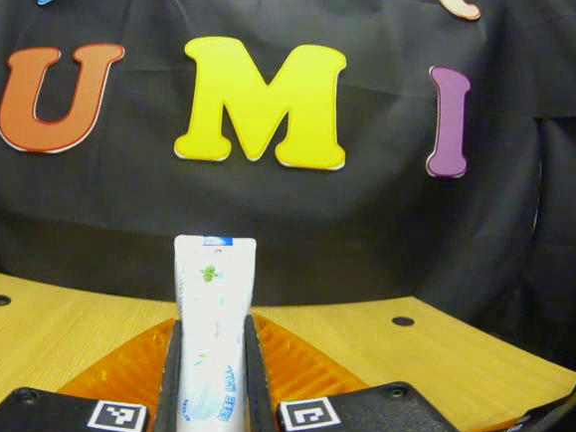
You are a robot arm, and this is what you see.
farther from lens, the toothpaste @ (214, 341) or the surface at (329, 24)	surface at (329, 24)
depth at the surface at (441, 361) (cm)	42.9
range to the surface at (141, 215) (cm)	55.5
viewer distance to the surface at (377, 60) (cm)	63.6
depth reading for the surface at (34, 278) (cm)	51.6
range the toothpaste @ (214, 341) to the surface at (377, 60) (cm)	73.0
